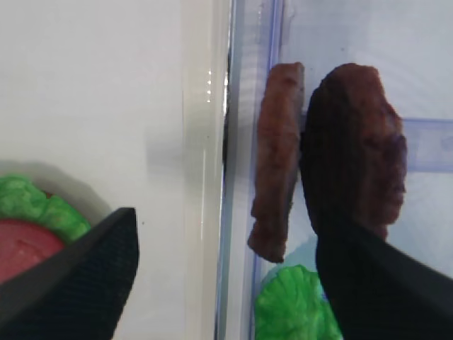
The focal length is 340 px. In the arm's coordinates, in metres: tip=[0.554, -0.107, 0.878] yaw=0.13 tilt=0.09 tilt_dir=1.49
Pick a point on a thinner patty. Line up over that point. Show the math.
Thinner patty: pixel (280, 163)
Going straight down, the gripper lands at: (223, 154)
Offset right in the image ≈ 0.019 m
Offset up in the image ≈ 0.022 m, after correcting for the viewing angle (in raw pixels, the point is below the landing spot)
Image right, in the arm's axes = (cos(yaw), sin(yaw)) = (cos(0.13), sin(0.13)) = (0.992, 0.130)
Image up, in the arm's axes = (-sin(yaw), cos(yaw)) = (-0.130, 0.992)
Move = offset right · image right + offset up · image up = 0.019 · (0.992, 0.130) + 0.022 · (-0.130, 0.992) = (0.016, 0.024) m
Target = tip + move = (0.554, -0.107) + (0.016, 0.024) = (0.570, -0.083) m
Distance to move = √(0.016² + 0.024²) = 0.029 m
Lined up before the move (within 0.02 m)? 0.029 ≥ 0.02, so no
